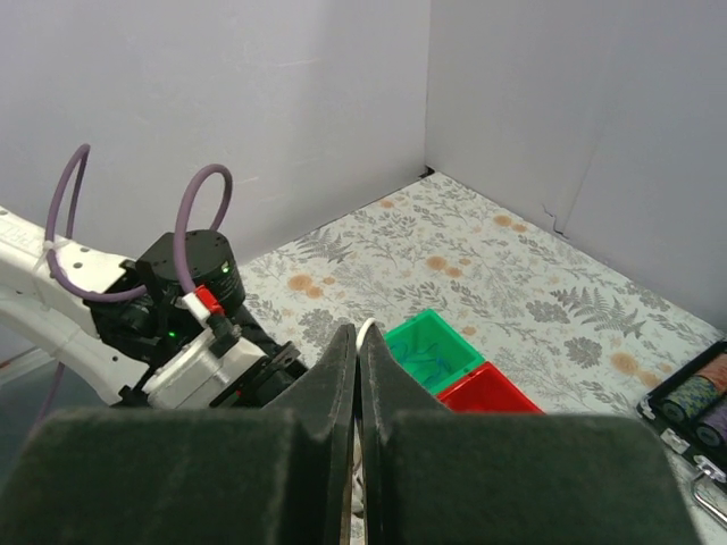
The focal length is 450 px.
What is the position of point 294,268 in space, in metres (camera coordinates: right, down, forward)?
(-0.135, -0.018, 0.876)

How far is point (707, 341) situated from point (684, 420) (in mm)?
202

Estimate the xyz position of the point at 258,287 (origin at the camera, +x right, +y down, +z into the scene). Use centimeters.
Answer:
(-19.9, 1.9, 84.3)

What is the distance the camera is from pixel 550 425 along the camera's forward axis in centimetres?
3.3

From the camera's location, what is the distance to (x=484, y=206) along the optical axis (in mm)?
999

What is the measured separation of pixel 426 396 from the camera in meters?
0.087

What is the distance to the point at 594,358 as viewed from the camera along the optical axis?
69.2cm

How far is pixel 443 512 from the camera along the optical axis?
2.9cm

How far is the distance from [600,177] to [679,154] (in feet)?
0.433

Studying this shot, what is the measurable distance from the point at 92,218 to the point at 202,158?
20.3 centimetres

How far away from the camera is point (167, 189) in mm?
768

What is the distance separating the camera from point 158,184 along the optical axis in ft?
2.473

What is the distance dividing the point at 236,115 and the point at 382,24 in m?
0.339

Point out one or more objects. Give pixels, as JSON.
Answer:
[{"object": "teal-blue cable", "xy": [426, 354]}, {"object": "white cable", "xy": [361, 336]}]

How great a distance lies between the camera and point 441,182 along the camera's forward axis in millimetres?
1078

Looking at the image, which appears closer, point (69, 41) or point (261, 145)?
point (69, 41)

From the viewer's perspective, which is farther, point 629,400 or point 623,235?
point 623,235

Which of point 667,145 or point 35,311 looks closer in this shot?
point 35,311
